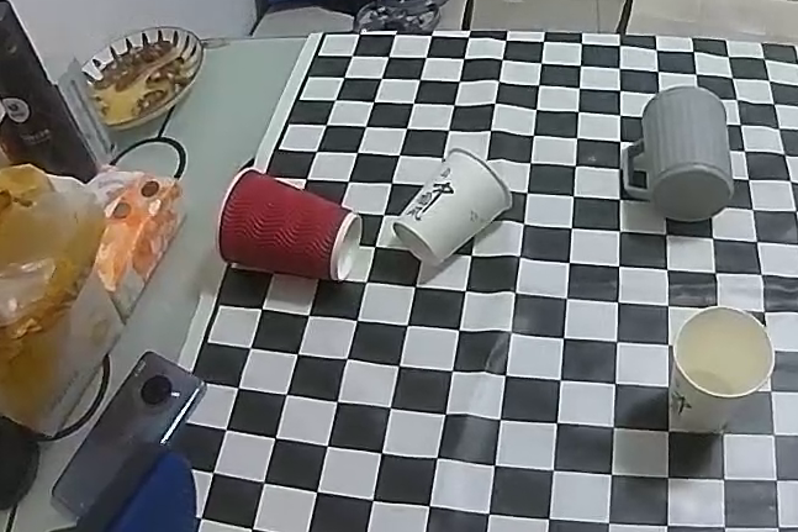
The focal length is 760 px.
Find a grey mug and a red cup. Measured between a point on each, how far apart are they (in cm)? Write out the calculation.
Grey mug: at (678, 161), depth ≈ 65.8 cm
Red cup: at (275, 227), depth ≈ 62.6 cm
Difference across the image ≈ 35.4 cm
Depth difference = 65.8 − 62.6 = 3.2 cm
Total distance = √(difference across the image² + depth difference²) = √(35.4² + 3.2²) = 35.5 cm
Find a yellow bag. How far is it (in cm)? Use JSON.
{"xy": [8, 311], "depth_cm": 41.3}
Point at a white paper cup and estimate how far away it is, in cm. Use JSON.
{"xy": [720, 356], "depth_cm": 52.4}
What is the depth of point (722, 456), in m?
0.56
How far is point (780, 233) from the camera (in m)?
0.69
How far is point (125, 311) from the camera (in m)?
0.64
